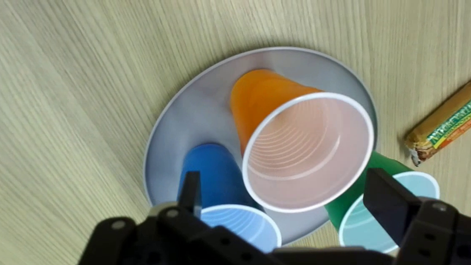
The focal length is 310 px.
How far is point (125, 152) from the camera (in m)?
0.312
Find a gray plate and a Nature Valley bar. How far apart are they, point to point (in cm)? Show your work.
Gray plate: at (202, 104), depth: about 29.7 cm
Nature Valley bar: at (451, 119), depth: about 34.6 cm
Gap across the image: about 27.9 cm
Depth gap = 34.6 - 29.7 = 4.9 cm
Distance = sqrt(gap across the image^2 + depth gap^2) = sqrt(27.9^2 + 4.9^2) = 28.3 cm
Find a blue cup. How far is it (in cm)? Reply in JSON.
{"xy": [219, 172], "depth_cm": 26.5}
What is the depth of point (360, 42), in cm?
30.3
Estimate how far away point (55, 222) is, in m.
0.337
